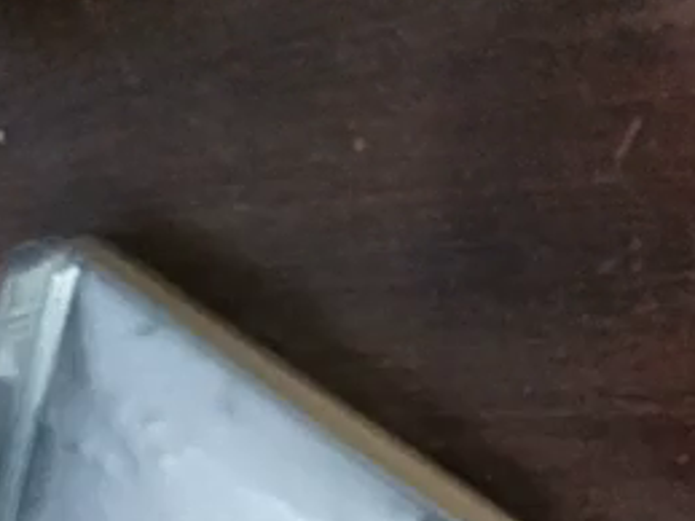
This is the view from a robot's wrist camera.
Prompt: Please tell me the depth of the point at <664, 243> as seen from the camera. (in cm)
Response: 11.8

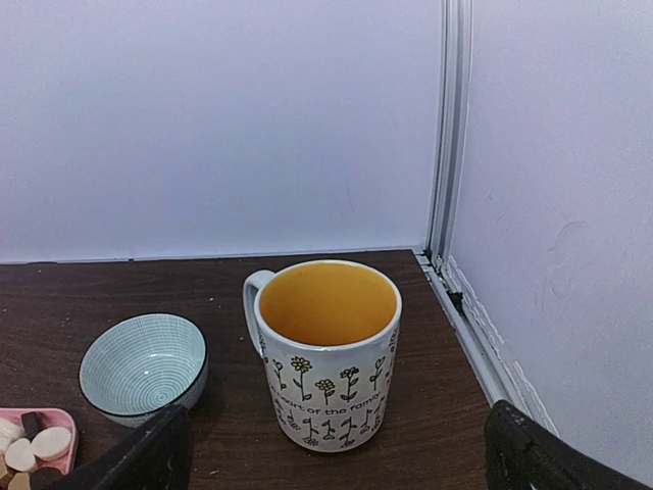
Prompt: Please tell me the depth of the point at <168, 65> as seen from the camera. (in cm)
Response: 38.6

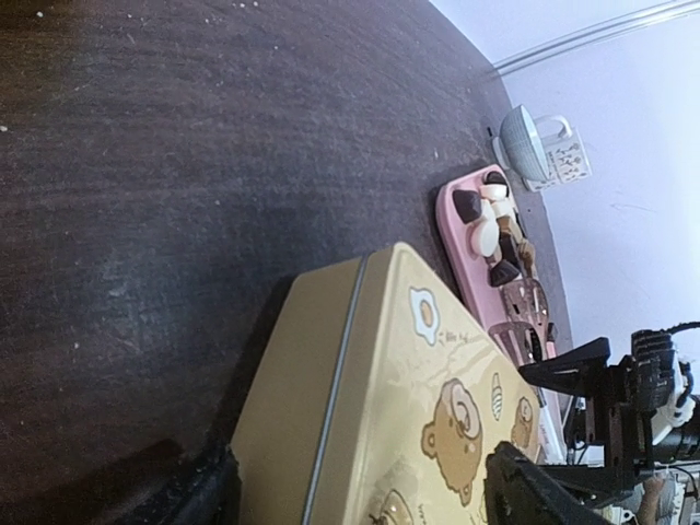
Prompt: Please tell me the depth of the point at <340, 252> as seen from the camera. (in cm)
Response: 18.4

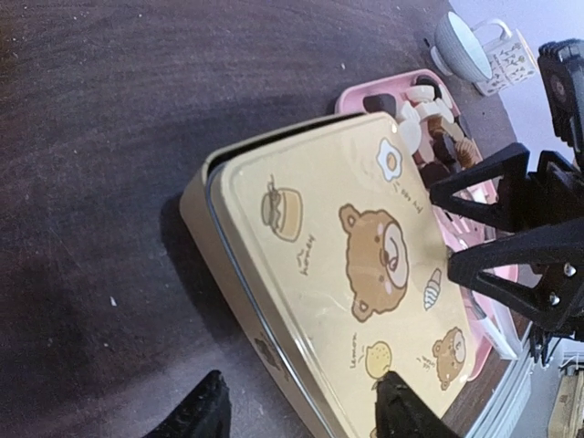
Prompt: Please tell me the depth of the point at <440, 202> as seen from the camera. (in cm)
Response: 19.9

